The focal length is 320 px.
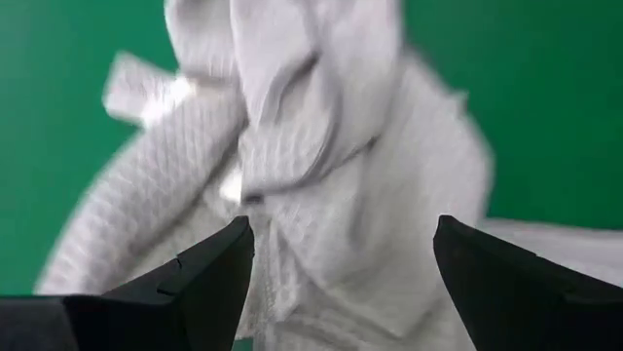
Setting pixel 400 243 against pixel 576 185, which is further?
pixel 576 185

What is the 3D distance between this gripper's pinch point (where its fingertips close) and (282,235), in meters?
0.068

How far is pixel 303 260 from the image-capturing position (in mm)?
164

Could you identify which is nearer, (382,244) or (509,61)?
(382,244)

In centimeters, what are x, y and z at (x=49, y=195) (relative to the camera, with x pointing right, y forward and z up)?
(-16.5, 19.4, -1.0)

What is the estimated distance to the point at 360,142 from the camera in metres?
0.186

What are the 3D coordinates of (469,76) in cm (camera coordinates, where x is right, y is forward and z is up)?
(11.8, 23.9, 7.8)

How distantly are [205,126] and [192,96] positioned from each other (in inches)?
0.93

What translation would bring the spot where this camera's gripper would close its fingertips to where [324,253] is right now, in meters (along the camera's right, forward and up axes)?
(-0.005, 0.054, -0.020)

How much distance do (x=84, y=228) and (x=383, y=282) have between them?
0.513 feet

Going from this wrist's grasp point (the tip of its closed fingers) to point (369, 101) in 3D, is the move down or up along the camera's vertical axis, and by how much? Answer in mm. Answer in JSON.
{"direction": "up", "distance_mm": 66}

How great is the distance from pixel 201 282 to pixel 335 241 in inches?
4.20

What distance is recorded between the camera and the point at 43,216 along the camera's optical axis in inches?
7.47

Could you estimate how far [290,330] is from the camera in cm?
16.5

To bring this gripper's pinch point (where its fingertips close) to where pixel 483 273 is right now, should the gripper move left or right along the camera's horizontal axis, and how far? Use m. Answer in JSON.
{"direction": "right", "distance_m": 0.032}

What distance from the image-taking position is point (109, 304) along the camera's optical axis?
0.042 meters

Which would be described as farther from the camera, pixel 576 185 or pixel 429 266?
pixel 576 185

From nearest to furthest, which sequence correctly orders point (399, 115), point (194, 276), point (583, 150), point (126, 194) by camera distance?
point (194, 276) → point (126, 194) → point (399, 115) → point (583, 150)

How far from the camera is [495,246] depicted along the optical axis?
0.079 meters

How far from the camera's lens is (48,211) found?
19.1 centimetres

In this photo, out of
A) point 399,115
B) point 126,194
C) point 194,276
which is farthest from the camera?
point 399,115

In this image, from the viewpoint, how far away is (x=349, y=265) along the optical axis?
6.59 inches

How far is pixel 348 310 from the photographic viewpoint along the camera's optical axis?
0.536ft

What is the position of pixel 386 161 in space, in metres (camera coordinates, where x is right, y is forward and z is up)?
(0.044, 0.191, 0.010)

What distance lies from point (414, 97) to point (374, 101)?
29 millimetres

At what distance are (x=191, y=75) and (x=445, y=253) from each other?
17.9 cm

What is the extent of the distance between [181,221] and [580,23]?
33.8 centimetres
